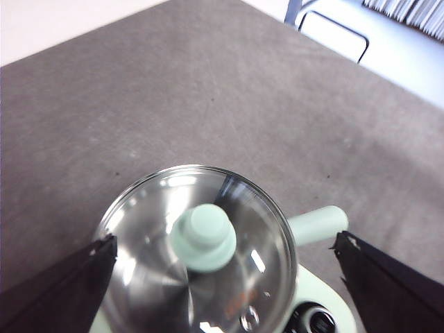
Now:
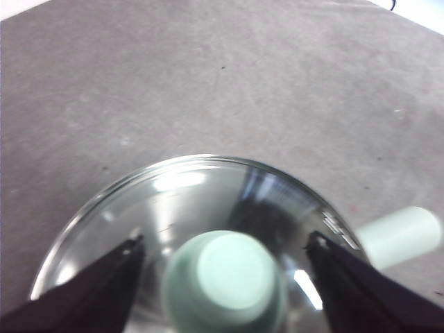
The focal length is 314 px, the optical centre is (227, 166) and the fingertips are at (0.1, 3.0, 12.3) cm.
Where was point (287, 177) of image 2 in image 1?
[250, 183]
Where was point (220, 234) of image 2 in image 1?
[203, 204]
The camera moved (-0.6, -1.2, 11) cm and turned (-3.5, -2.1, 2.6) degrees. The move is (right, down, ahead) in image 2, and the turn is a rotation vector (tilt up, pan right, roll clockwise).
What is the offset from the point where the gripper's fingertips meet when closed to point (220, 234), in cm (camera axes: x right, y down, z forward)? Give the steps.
Match in image 1: (203, 204)
Lens distortion: small
With the camera's turn undone = (203, 204) rotated by (3.5, 2.1, -2.6) degrees = (216, 185)
Disparity in y = 185 − 234 = -49 px
Pixels from centre = 185 − 166 = 19 px
Depth = (focal length × move down − pixels from centre × move ahead) / disparity = (314 × (-1.2) − 19 × 11) / (-49) = (-376.8 − 209) / (-49) = -585.8 / (-49) = 12.0 cm
Right of the camera = (x − centre x) × depth / focal length = (220 − 227) × 12.0 / 314 = -0.3 cm
Down from the camera = (y − centre y) × depth / focal length = (234 − 166) × 12.0 / 314 = 2.6 cm
From the fingertips = (right, down, depth) − fingertips = (-0.3, 2.6, 12.0) − (0.1, 3.0, 12.3) = (-0.4, -0.4, -0.3) cm
Would closing now pinch that exact spot? yes
